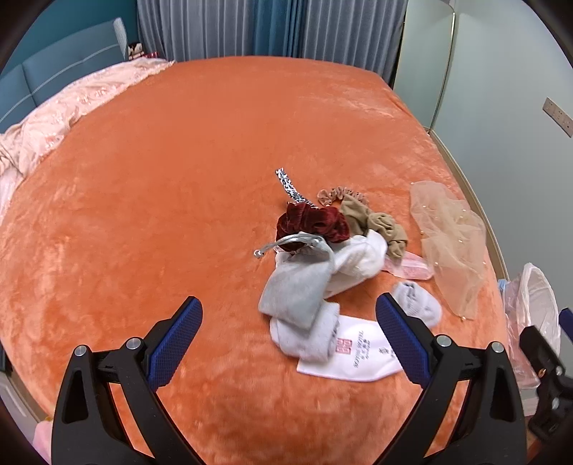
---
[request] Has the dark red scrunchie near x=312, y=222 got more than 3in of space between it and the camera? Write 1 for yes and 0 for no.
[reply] 1
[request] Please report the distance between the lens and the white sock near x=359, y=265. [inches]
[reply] Approx. 7.2in
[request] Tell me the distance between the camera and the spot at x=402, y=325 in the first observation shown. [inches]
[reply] Approx. 3.2in
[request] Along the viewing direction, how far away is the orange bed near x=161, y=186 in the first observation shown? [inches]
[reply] Approx. 12.7in
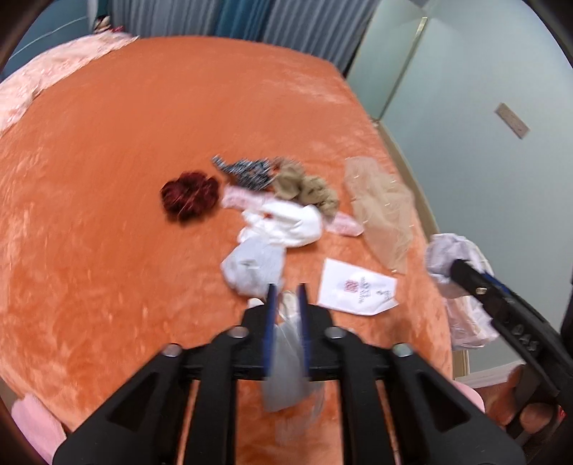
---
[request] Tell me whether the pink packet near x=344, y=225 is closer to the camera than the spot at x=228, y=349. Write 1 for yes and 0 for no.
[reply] 0
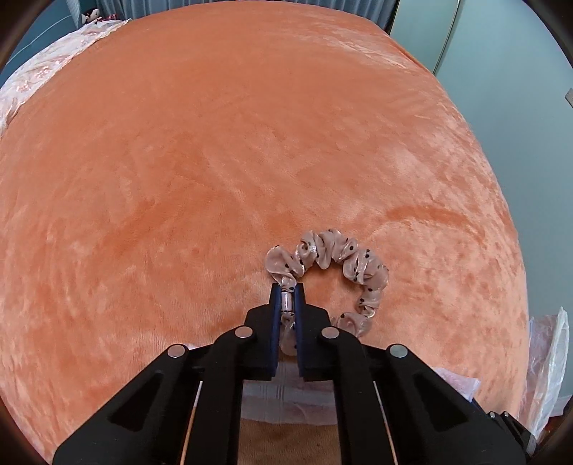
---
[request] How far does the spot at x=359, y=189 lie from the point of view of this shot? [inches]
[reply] Approx. 6.3in
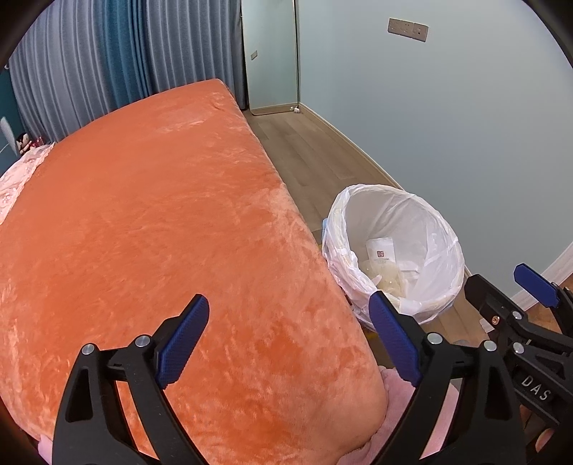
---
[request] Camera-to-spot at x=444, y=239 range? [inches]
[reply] Approx. 13.5in
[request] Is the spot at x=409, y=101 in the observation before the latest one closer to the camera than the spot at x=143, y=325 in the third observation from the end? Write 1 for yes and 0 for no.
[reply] 0
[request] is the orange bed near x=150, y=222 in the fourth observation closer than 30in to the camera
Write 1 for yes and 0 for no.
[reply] 1
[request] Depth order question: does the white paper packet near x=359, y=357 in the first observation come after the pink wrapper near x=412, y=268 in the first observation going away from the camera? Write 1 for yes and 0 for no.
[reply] 0
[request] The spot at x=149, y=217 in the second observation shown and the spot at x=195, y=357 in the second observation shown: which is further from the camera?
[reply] The spot at x=149, y=217 in the second observation shown
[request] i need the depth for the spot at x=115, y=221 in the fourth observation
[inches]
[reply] Approx. 14.5in
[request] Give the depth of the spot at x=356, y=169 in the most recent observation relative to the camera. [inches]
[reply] Approx. 51.3in
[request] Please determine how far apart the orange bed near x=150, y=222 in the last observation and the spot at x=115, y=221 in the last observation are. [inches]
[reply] Approx. 4.2in
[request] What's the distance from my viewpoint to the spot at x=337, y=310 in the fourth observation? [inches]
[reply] Approx. 10.9in
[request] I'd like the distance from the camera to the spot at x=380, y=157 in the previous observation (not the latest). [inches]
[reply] Approx. 7.1in
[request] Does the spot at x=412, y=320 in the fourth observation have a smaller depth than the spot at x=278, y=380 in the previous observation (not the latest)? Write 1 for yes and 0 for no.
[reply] 1
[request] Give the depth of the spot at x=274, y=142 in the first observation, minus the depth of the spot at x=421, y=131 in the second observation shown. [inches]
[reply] -36.2in
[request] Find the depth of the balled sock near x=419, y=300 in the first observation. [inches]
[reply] Approx. 7.3in
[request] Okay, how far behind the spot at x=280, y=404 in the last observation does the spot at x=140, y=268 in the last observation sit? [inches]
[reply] Approx. 4.3in
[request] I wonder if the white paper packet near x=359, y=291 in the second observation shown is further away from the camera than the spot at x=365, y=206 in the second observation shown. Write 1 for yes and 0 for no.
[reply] 0
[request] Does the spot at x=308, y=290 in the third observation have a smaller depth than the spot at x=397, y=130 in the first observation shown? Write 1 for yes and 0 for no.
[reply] 1
